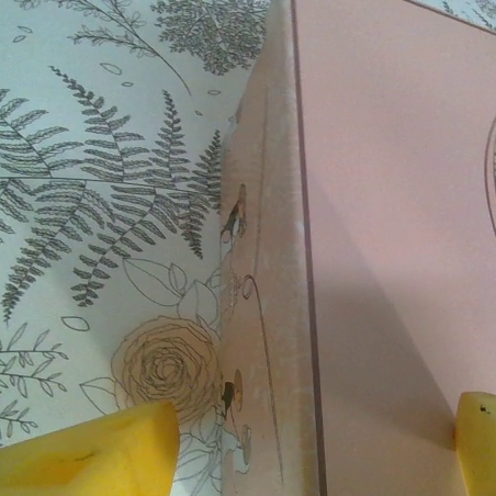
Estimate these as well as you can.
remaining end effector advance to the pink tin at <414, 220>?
approximately 32 mm
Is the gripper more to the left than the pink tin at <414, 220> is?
yes
